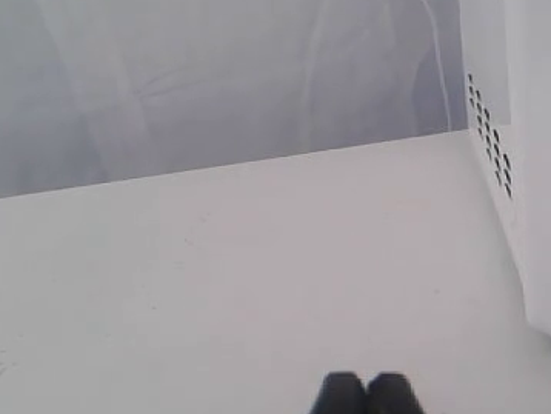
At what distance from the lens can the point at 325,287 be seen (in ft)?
1.450

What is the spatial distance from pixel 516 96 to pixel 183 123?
0.432m

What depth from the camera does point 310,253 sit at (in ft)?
1.566

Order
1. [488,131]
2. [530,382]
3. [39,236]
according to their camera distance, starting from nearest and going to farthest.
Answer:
[530,382]
[488,131]
[39,236]

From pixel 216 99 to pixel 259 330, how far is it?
0.930ft

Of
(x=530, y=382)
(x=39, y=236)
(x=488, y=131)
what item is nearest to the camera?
(x=530, y=382)

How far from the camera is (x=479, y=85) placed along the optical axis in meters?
0.435

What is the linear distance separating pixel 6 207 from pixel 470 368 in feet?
1.378

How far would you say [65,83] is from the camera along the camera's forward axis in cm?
66.4

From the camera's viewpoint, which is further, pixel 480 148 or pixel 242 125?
pixel 242 125

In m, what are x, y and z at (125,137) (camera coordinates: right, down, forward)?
(-0.131, -0.061, 0.691)

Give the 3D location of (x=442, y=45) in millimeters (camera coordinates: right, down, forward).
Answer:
(134, -130, 604)

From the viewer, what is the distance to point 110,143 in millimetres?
698

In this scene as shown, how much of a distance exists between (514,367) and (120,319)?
234mm

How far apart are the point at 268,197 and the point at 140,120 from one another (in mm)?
178

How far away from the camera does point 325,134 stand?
2.177ft

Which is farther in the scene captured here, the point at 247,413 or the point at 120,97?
the point at 120,97

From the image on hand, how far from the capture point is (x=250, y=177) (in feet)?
1.948

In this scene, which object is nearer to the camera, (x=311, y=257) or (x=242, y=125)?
(x=311, y=257)

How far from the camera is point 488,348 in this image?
0.369 meters

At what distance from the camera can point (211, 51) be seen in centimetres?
62.9

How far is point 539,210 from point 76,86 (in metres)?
0.468

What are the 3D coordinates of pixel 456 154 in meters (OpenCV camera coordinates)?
(0.134, -0.039, 0.554)
